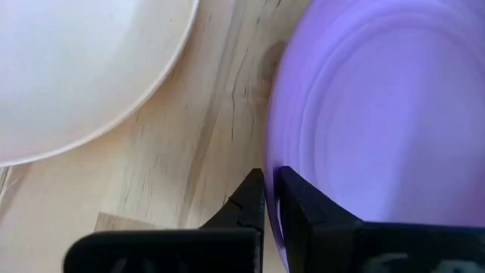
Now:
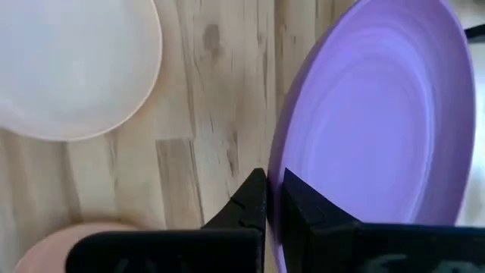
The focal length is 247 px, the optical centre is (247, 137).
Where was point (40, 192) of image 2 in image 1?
out of view
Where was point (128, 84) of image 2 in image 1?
[92, 87]
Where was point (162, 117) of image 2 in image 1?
[134, 170]
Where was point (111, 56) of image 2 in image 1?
[83, 26]
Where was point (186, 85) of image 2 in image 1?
[202, 126]
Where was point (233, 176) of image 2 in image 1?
out of view
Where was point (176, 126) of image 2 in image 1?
[155, 196]
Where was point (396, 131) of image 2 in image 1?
out of view
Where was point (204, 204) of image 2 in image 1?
out of view
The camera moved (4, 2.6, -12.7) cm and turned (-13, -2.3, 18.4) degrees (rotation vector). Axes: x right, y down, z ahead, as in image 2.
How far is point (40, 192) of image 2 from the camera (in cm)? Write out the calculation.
Same point in image 1: out of view, so can't triangulate
Estimated depth ≈ 25.7 cm
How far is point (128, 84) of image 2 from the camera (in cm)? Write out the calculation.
Same point in image 1: (92, 87)
Lens distortion: small
Corrected for the turn = (92, 87) rotated by (13, 2.3, -18.4) degrees = (81, 81)
Shift in x = 81 - 128 = -47 px
Pixels from centre = 81 - 247 = -166 px
Depth = (focal length · move right - pixels from centre · move ahead) / shift = (247 · 4 - (-166) · (-12.7)) / (-47) = (988 - 2108.2) / (-47) = -1120.2 / (-47) = 23.8 cm
